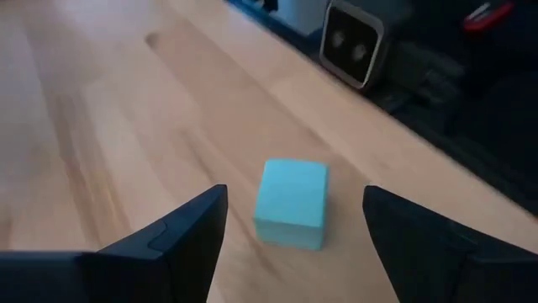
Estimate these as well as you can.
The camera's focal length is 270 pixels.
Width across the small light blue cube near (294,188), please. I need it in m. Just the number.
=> 0.028
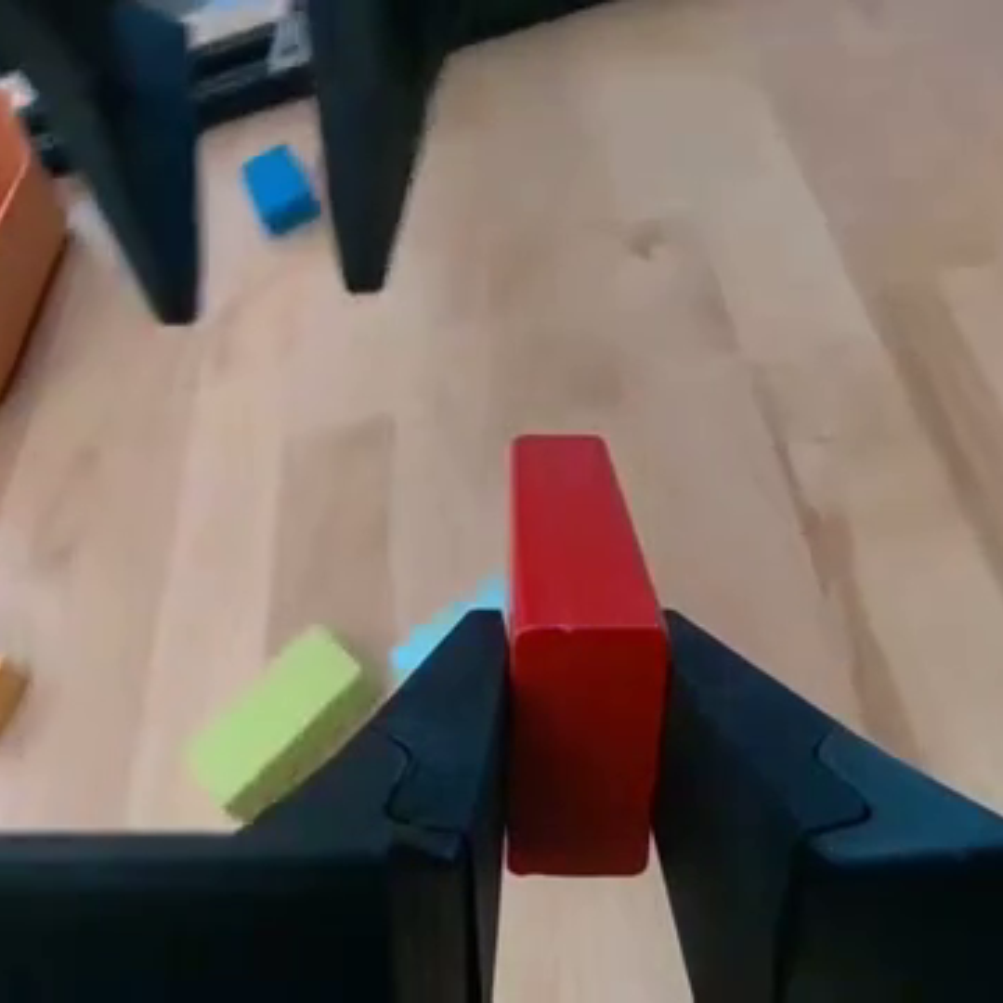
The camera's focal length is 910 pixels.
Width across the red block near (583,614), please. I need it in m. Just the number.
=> 0.015
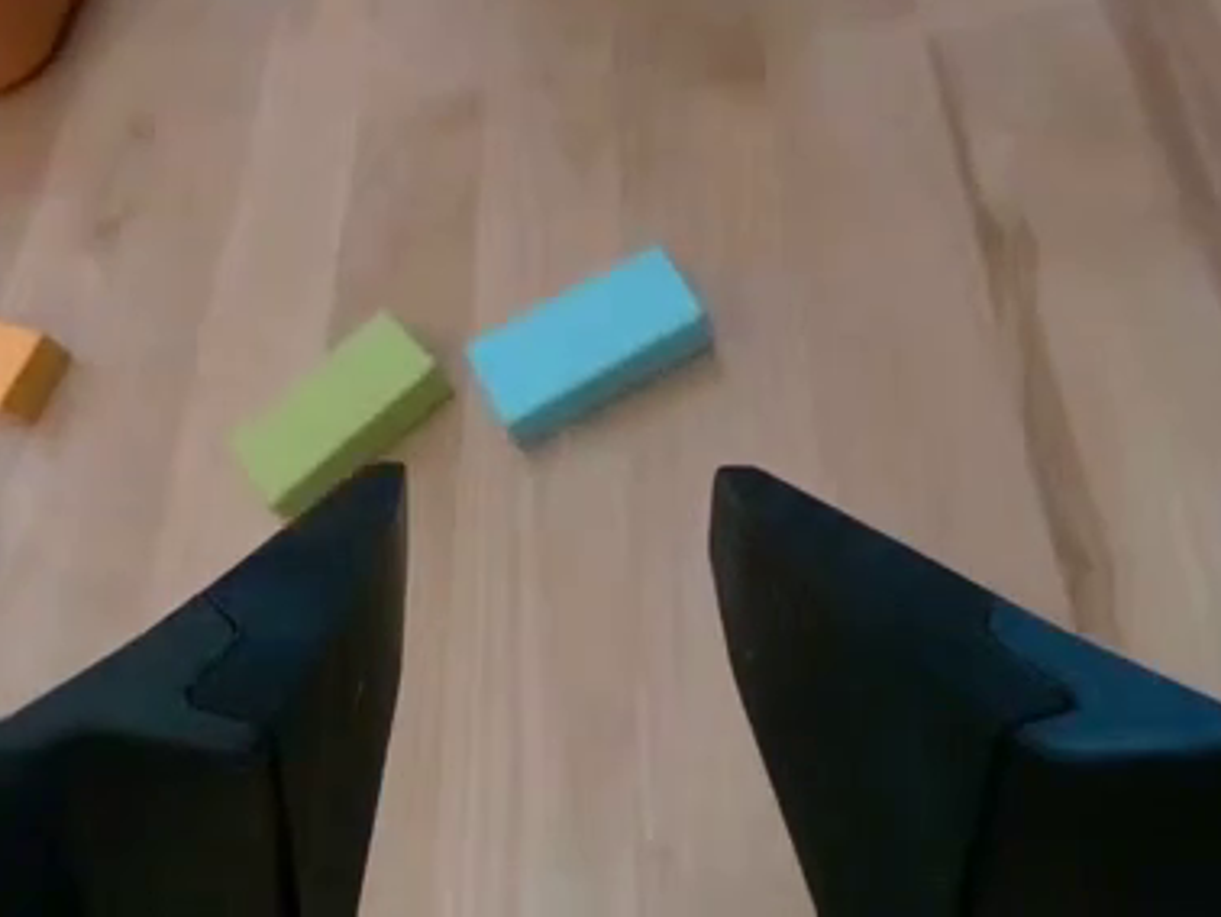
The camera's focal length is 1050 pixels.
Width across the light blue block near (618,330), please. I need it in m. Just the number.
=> 0.031
